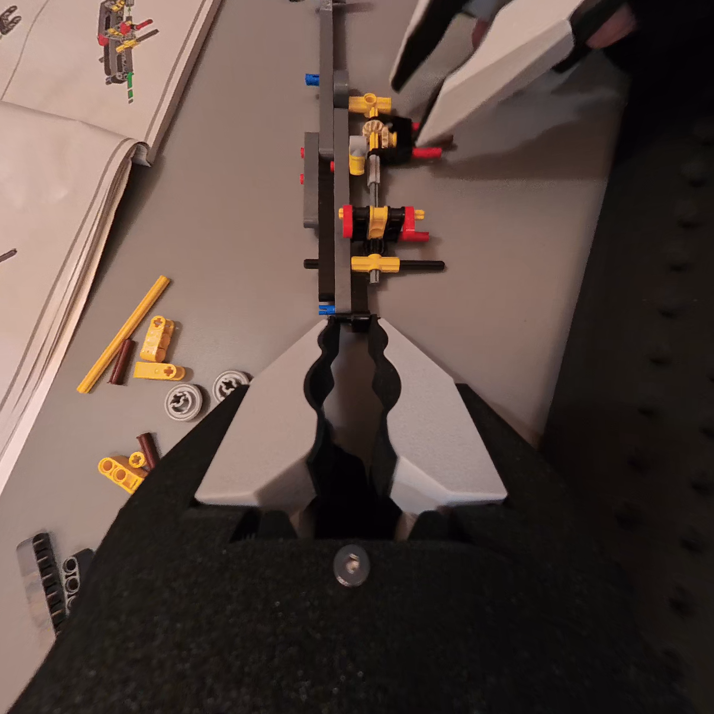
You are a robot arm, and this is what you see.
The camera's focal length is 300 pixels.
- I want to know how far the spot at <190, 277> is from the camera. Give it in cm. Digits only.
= 16.3
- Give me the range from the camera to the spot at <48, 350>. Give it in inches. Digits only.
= 6.2
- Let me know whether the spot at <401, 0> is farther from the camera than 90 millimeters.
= yes
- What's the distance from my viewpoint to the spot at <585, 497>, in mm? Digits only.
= 117
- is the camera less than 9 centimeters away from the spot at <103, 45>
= no
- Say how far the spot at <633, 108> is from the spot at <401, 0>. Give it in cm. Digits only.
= 15.2
